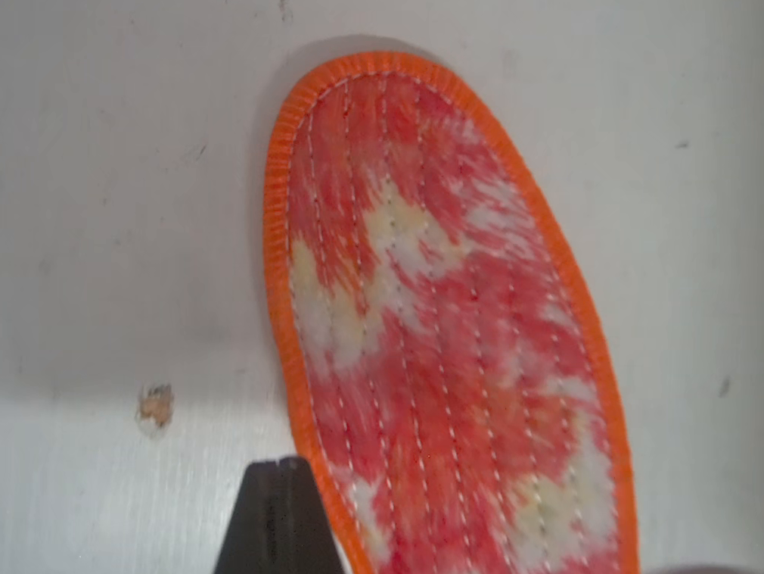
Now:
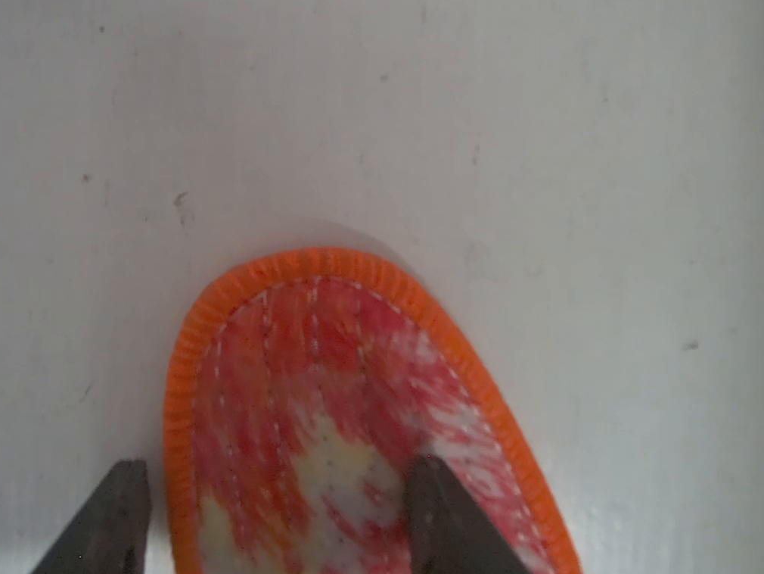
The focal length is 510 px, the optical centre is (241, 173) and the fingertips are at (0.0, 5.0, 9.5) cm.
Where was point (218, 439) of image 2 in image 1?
[308, 193]
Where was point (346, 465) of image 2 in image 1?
[406, 224]
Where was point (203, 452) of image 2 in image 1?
[296, 203]
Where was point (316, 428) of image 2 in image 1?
[383, 191]
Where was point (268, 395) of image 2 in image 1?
[347, 160]
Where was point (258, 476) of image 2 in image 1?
[338, 226]
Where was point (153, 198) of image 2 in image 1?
out of view
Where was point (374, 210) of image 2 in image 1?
[432, 20]
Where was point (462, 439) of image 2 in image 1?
[501, 209]
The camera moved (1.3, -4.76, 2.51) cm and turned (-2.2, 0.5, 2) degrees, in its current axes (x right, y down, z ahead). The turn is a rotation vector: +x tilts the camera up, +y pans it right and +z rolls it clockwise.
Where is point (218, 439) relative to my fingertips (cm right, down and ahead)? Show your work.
In image 1: (308, 193)
Lens distortion: small
Corrected for the turn = (308, 193) rotated by (2.2, -0.5, -2) degrees = (304, 171)
Parallax in y = 171 - 439 = -268 px
Pixels from centre = 171 - 173 = -2 px
Depth = (focal length * move down - pixels from centre * move ahead) / parallax = (510 * (-4.76) - (-2) * 2.51) / (-268) = (-2427.6 - (-5.02)) / (-268) = -2422.58 / (-268) = 9.0 cm
Right of the camera ≈ -0.4 cm
Down from the camera ≈ 4.4 cm
From the fingertips = (right, down, depth) - fingertips = (-0.4, 4.4, 9.0) - (0.0, 5.0, 9.5) = (-0.4, -0.6, -0.5) cm
Between the fingers? yes
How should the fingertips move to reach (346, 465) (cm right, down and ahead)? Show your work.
In image 1: (406, 224)
Lens distortion: small
Corrected for the turn = (406, 224) rotated by (2.2, -0.5, -2) degrees = (402, 199)
Parallax in y = 199 - 465 = -266 px
Pixels from centre = 199 - 173 = 26 px
Depth = (focal length * move down - pixels from centre * move ahead) / parallax = (510 * (-4.76) - 26 * 2.51) / (-266) = (-2427.6 - 65.26) / (-266) = -2492.86 / (-266) = 9.4 cm
Right of the camera ≈ 1.9 cm
Down from the camera ≈ 5.0 cm
From the fingertips = (right, down, depth) - fingertips = (1.9, 5.0, 9.4) - (0.0, 5.0, 9.5) = (1.9, 0.0, -0.1) cm
Between the fingers? yes
